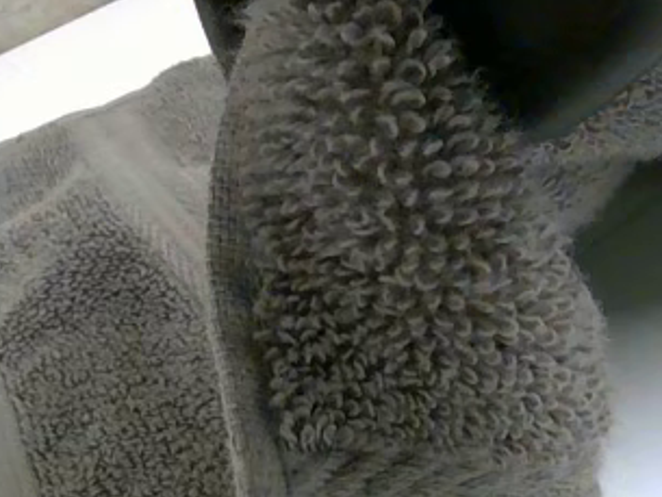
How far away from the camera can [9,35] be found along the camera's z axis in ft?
2.07

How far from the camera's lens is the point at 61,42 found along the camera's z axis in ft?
2.02

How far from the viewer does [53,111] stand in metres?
0.52

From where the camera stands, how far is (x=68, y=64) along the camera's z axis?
0.58 m
